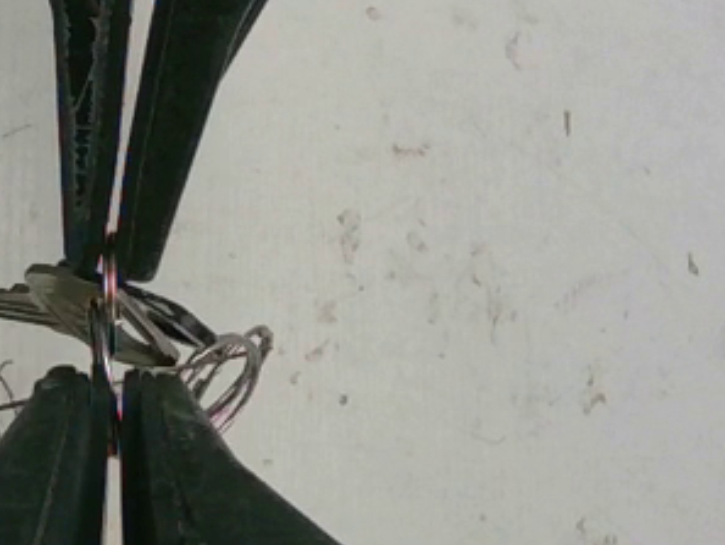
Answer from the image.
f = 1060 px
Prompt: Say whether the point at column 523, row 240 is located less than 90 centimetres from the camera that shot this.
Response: Yes

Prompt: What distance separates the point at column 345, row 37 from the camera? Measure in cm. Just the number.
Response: 44.9

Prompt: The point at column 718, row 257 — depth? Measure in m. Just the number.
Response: 0.553

